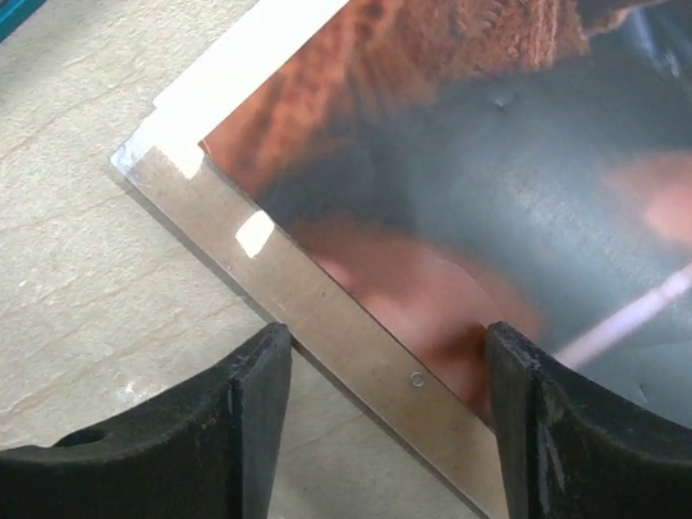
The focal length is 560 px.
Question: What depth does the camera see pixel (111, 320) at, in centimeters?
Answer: Looks like 15.7 cm.

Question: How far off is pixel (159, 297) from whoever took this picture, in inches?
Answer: 6.2 in or so.

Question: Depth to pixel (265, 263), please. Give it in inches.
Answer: The camera is 5.9 in from pixel (265, 263).

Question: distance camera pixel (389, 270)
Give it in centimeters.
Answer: 15.1 cm.

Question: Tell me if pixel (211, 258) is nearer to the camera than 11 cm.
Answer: no

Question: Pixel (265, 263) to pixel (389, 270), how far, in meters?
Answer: 0.033 m or so.

